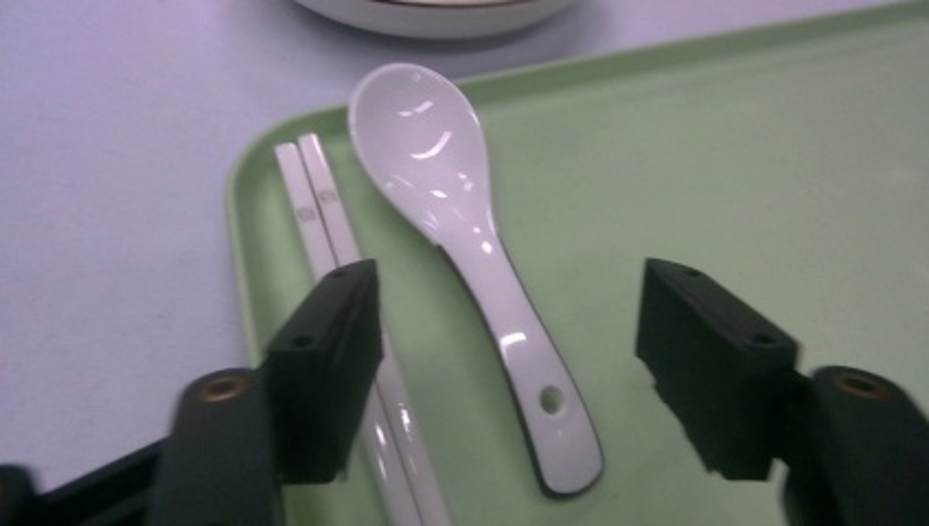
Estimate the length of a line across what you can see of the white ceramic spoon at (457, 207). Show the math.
True span ≈ 13.5 cm
Opposite edges: (379, 68), (602, 465)
Apparent span = √((602 − 379)² + (465 − 68)²) = 455 px
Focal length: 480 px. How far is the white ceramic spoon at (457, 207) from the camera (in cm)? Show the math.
Depth = focal length × true span / apparent span = 480 × 13.5 / 455 = 14.2 cm
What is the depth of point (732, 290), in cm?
14.7
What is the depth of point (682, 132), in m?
0.185
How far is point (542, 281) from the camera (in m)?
0.143
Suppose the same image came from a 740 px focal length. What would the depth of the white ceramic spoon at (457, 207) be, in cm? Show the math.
Depth = focal length × true span / apparent span = 740 × 13.5 / 455 = 22.0 cm
